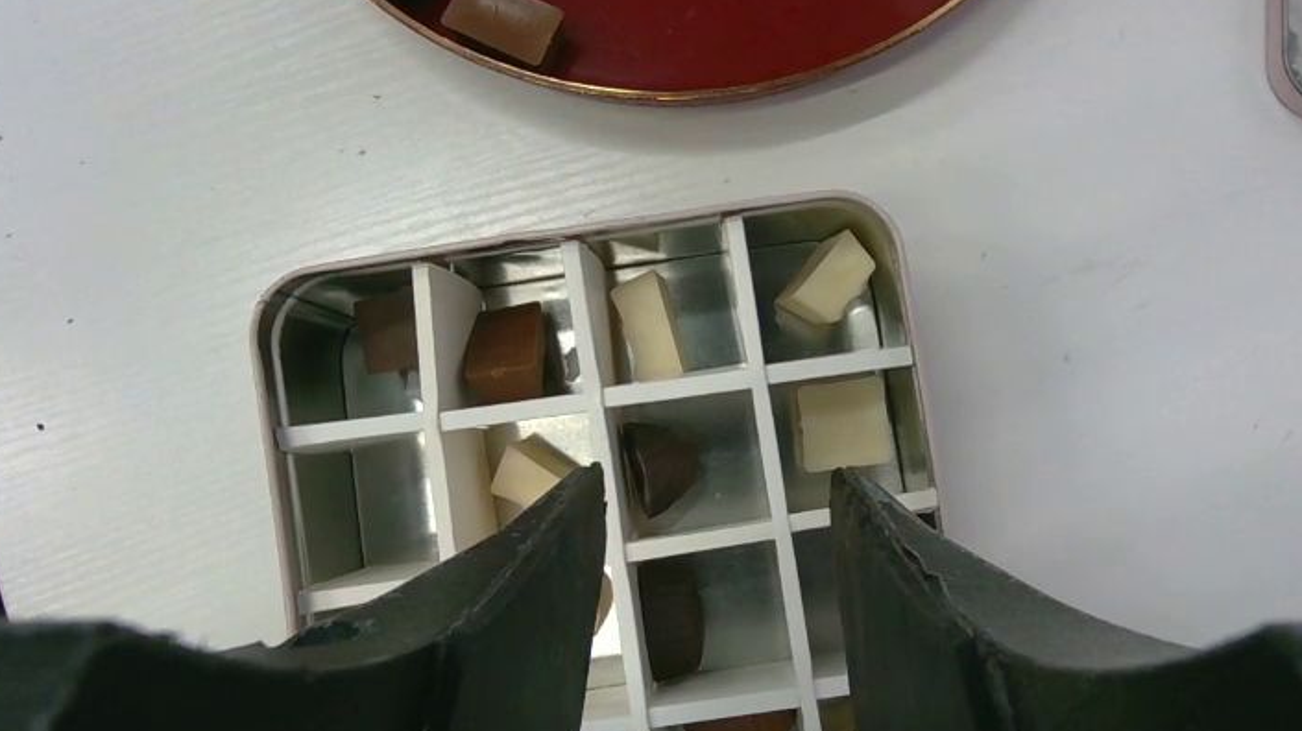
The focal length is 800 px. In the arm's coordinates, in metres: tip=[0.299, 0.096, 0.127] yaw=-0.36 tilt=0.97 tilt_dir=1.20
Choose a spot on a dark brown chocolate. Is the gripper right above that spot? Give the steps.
Dark brown chocolate: at (660, 453)
Spot straight below the gripper: (710, 471)
Gap right in the image ≈ -0.015 m
Gap up in the image ≈ 0.006 m
Image right, in the arm's axes = (cos(yaw), sin(yaw)) = (cos(-0.36), sin(-0.36)) = (0.936, -0.352)
Image up, in the arm's axes = (-sin(yaw), cos(yaw)) = (0.352, 0.936)
Move = gap right × image right + gap up × image up = -0.015 × (0.936, -0.352) + 0.006 × (0.352, 0.936) = (-0.012, 0.011) m
New position = tip + move = (0.299, 0.096) + (-0.012, 0.011) = (0.287, 0.107) m
Distance to move = √((-0.012)² + 0.011²) = 0.016 m
Lined up (within 0.02 m)? 0.016 < 0.02, so yes
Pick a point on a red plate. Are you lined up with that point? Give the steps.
Red plate: at (697, 21)
Spot straight below the gripper: (710, 471)
Gap right in the image ≈ -0.005 m
Gap up in the image ≈ 0.155 m
Image right, in the arm's axes = (cos(yaw), sin(yaw)) = (cos(-0.36), sin(-0.36)) = (0.936, -0.352)
Image up, in the arm's axes = (-sin(yaw), cos(yaw)) = (0.352, 0.936)
Move = gap right × image right + gap up × image up = -0.005 × (0.936, -0.352) + 0.155 × (0.352, 0.936) = (0.050, 0.147) m
New position = tip + move = (0.299, 0.096) + (0.050, 0.147) = (0.349, 0.243) m
Distance to move = √(0.050² + 0.147²) = 0.155 m
Lined up (within 0.02 m)? 0.155 ≥ 0.02, so no
